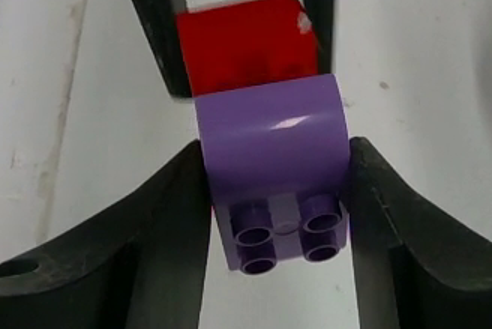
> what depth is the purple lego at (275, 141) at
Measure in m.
0.127 metres from the camera.
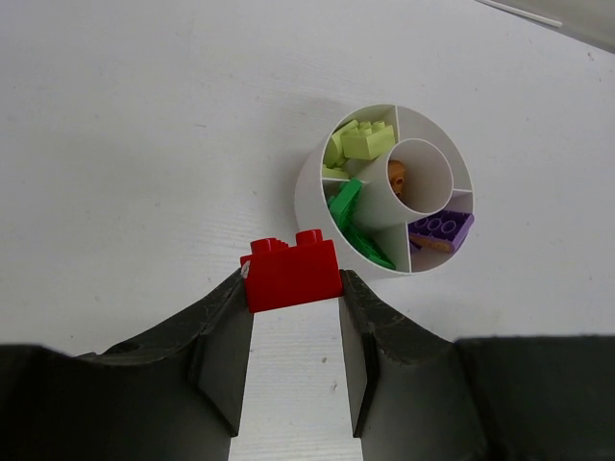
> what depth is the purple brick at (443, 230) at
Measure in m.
0.324 metres from the camera.
